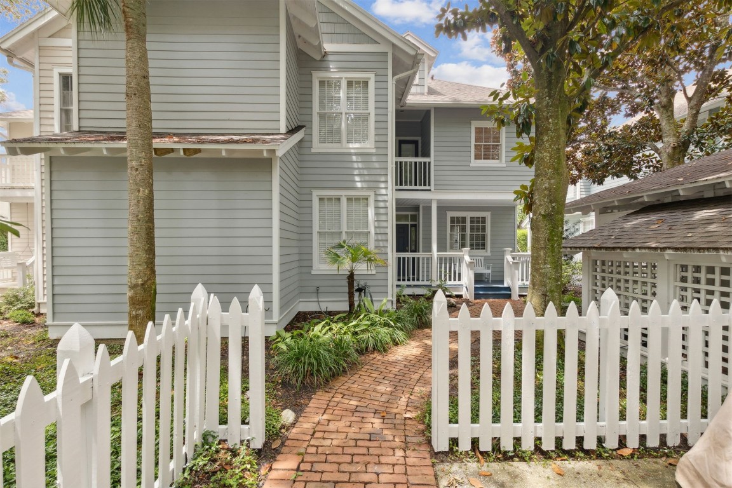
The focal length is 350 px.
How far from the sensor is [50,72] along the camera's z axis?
27.1 feet

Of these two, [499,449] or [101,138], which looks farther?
[101,138]

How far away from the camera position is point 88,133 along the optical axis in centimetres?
654

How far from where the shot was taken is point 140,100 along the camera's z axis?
497 centimetres

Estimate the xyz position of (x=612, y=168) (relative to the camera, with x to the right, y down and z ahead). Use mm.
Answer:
(8084, -2493, 11430)

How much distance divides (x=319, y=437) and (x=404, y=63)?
341 inches

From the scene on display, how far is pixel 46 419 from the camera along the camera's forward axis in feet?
4.47

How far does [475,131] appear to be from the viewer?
11727 millimetres

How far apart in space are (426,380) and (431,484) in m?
2.02

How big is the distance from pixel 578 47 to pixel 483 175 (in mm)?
7809

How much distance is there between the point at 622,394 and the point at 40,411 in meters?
4.97

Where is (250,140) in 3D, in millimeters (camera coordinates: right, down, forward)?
(-2044, -1820, 6137)

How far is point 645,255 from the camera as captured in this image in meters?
4.95

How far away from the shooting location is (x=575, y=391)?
9.04 ft

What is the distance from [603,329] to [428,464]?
1750mm

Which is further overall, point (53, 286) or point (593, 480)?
point (53, 286)

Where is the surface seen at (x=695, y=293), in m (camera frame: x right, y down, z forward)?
(4.23, 0.64, 4.47)

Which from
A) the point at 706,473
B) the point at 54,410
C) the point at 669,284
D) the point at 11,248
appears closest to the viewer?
the point at 54,410

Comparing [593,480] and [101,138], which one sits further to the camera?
[101,138]

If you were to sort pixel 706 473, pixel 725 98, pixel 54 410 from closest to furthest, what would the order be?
pixel 54 410 < pixel 706 473 < pixel 725 98

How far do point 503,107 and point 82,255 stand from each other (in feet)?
25.6

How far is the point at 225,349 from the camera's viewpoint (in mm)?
5770

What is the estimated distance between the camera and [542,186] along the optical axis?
4359 mm
